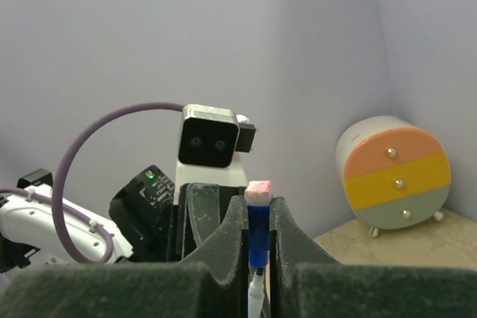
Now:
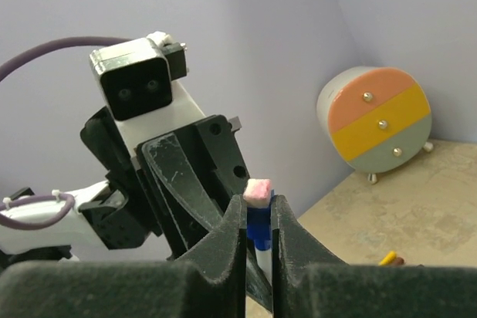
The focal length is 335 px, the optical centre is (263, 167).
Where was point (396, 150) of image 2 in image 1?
[405, 212]
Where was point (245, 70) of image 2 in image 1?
[276, 92]
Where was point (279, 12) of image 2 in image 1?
[325, 43]
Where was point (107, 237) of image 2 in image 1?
moved
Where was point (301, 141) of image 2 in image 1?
[313, 174]
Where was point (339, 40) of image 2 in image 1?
[377, 84]
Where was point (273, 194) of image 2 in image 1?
on the gripper
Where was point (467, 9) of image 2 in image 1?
out of view
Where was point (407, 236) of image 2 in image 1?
hidden
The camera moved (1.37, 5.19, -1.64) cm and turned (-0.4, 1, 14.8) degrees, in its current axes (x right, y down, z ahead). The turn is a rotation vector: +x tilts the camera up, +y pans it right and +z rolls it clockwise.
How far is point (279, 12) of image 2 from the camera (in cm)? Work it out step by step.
In image 1: (325, 43)
Lens distortion: small
With the camera's turn undone = (325, 43) rotated by (0.4, -1, -14.8) degrees = (285, 30)
Disparity in y = 30 - 12 = 18 px
Pixels from centre = 30 - 167 = -137 px
Depth = (focal length * move down - pixels from centre * move ahead) / disparity = (335 * 5.19 - (-137) * (-1.64)) / 18 = (1738.65 - 224.68) / 18 = 1513.97 / 18 = 84.1 cm
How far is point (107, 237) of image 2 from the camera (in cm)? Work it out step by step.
In image 1: it moved, so can't triangulate
Depth ≈ 34.1 cm
